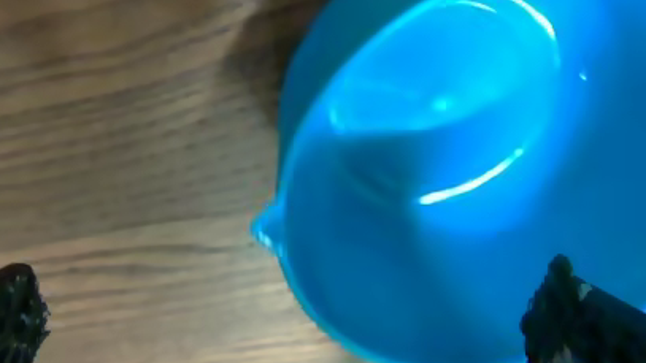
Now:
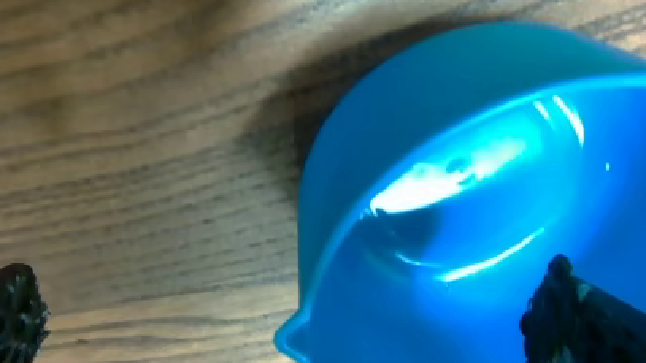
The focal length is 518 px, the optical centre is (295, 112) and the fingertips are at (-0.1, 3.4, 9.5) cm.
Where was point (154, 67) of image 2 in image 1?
out of view
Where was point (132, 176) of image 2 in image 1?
[117, 100]
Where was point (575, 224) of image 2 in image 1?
[551, 143]
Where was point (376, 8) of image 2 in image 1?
out of view
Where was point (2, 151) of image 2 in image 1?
out of view
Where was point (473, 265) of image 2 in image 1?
[453, 188]
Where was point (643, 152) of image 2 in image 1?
[613, 51]
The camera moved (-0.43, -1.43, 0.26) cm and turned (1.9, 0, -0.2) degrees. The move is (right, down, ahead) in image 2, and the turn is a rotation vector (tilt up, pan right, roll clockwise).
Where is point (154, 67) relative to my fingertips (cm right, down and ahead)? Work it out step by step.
Match in image 1: out of view, so can't triangulate
Depth by eye ≈ 11.0 cm
Right of the camera = (x − centre x) × depth ÷ focal length = (154 − 295) × 11.0 ÷ 518 = -3.0 cm
Down from the camera = (y − centre y) × depth ÷ focal length = (67 − 112) × 11.0 ÷ 518 = -1.0 cm
From the fingertips = (right, down, depth) − fingertips = (-3.0, -1.0, 11.0) − (-0.1, 3.4, 9.5) = (-2.9, -4.4, 1.5) cm
Would closing now pinch that exact spot? no
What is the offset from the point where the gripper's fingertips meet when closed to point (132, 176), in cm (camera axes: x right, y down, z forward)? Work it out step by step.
Match in image 1: (117, 100)
Lens distortion: small
Corrected for the turn = (117, 100) rotated by (-1.9, 0, 0.2) degrees = (117, 117)
Parallax in y = 117 − 176 = -59 px
Pixels from centre = 117 − 112 = 5 px
Depth = (focal length × move down − pixels from centre × move ahead) ÷ parallax = (518 × (-1.43) − 5 × 0.26) ÷ (-59) = (-740.74 − 1.3) ÷ (-59) = -742.04 ÷ (-59) = 12.6 cm
Right of the camera = (x − centre x) × depth ÷ focal length = (132 − 295) × 12.6 ÷ 518 = -4.0 cm
Down from the camera = (y − centre y) × depth ÷ focal length = (176 − 112) × 12.6 ÷ 518 = 1.6 cm
From the fingertips = (right, down, depth) − fingertips = (-4.0, 1.6, 12.6) − (-0.1, 3.4, 9.5) = (-3.9, -1.8, 3.1) cm
Would closing now pinch that exact spot? no
